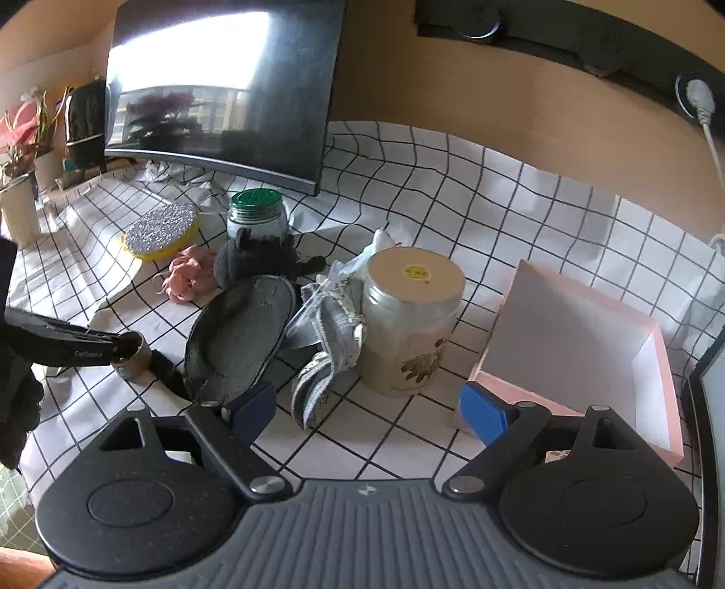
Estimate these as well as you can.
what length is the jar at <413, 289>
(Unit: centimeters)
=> 12.0 cm
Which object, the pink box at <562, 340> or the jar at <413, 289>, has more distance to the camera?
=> the pink box
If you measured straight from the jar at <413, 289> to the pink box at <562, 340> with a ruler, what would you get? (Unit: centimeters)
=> 23.3 cm
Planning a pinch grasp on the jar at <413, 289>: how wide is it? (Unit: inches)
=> 2.6 in
